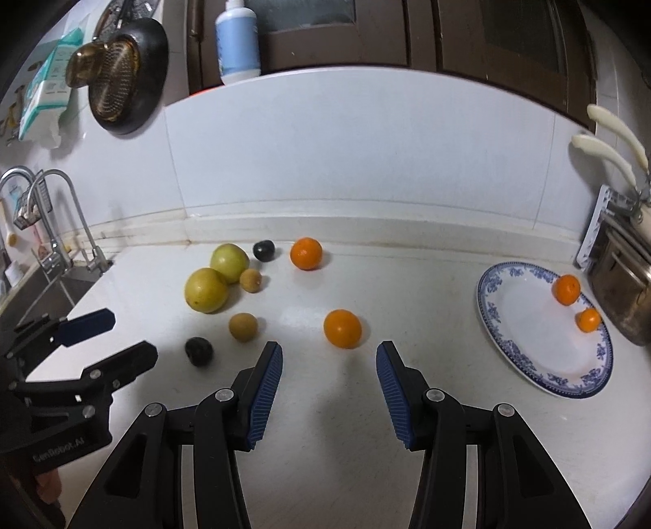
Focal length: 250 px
From where the picture was taken, pixel [339, 300] is about 261mm away.
The distance between the lens and pixel [280, 313] is 248mm.
Pixel [173, 376] sits 185mm from the camera.
Along the camera's viewing axis, pixel [358, 313] is 243mm out.
The photo places pixel [372, 116] at a depth of 251mm.
The depth at pixel [224, 366] is 197mm.
